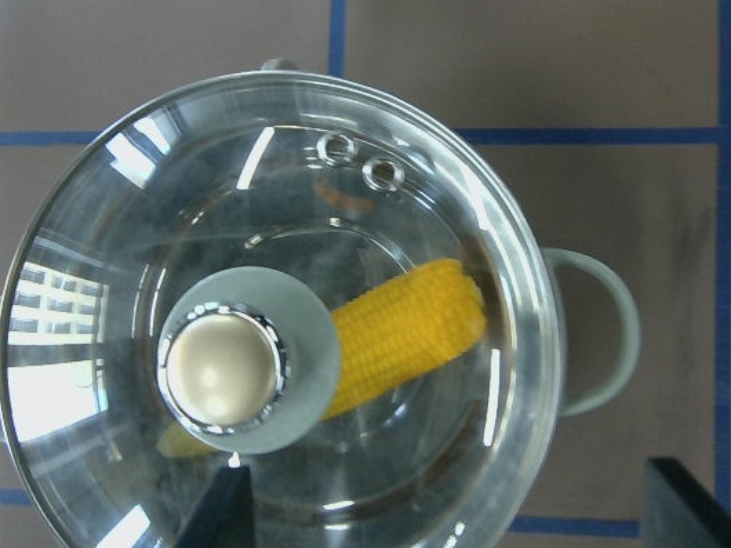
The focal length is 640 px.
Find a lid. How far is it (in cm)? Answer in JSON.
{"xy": [406, 254], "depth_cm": 36.1}
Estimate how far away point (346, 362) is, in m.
0.304
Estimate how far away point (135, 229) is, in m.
0.313
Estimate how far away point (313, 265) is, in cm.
36.8
